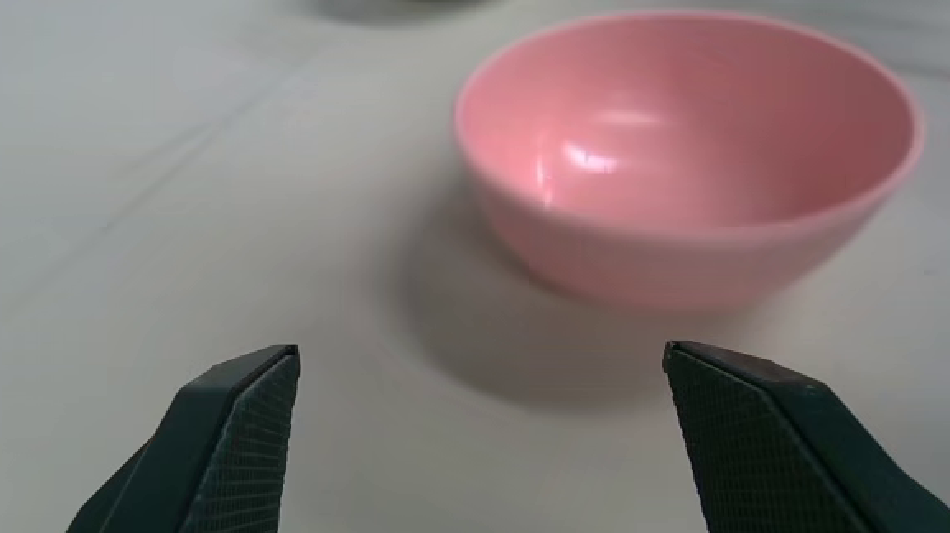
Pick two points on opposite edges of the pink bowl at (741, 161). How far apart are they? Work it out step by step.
True span: about 12.2 cm
Edges: (466, 161), (914, 161)
Span in pixels = 914 - 466 = 448 px
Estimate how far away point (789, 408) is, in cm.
7.1
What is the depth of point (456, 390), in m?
0.195
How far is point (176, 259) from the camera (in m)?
0.258
